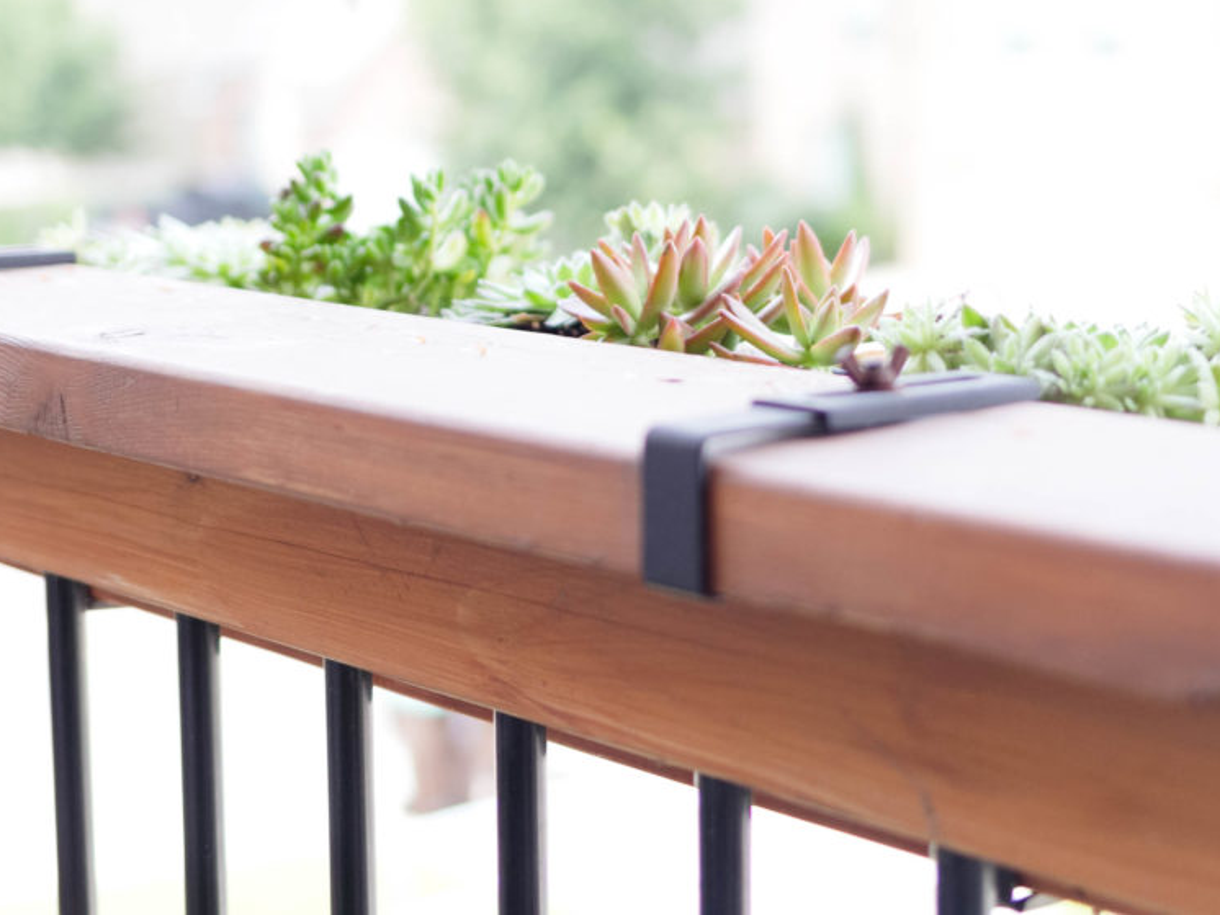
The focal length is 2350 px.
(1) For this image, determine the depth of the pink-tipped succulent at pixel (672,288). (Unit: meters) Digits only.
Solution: 0.995
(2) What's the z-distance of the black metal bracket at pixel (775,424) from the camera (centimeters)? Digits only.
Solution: 70.7
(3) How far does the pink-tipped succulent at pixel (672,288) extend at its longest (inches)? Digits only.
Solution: 3.8
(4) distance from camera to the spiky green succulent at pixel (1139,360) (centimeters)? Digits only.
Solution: 88.9
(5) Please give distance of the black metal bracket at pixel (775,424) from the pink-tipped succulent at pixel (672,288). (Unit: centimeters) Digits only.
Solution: 29.4
